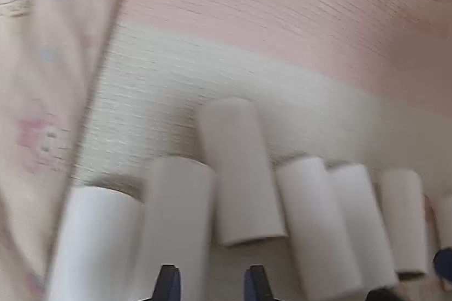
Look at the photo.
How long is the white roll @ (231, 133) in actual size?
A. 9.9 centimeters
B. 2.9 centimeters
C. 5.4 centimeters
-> A
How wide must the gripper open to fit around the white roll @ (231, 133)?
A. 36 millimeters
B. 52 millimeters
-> A
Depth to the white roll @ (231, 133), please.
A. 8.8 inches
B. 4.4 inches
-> A
